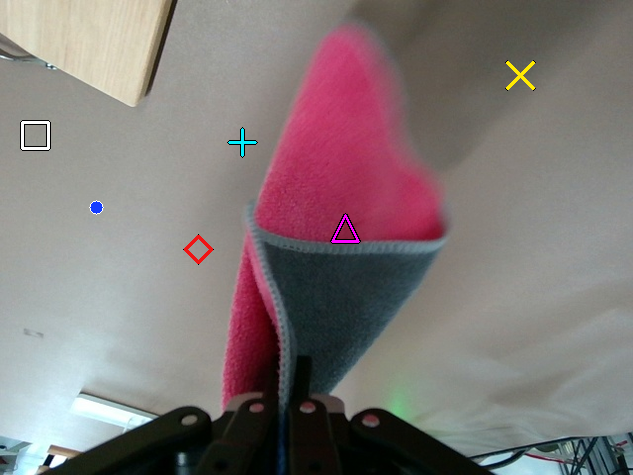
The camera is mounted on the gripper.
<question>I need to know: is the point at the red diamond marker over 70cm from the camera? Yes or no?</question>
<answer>no</answer>
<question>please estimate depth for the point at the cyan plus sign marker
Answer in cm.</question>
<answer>Estimated at 32.6cm.</answer>
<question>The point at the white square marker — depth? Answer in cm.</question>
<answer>Around 34.0cm.</answer>
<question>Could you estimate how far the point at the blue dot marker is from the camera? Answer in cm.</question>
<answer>Around 39.5cm.</answer>
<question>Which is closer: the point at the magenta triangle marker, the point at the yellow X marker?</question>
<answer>The point at the magenta triangle marker is in front.</answer>
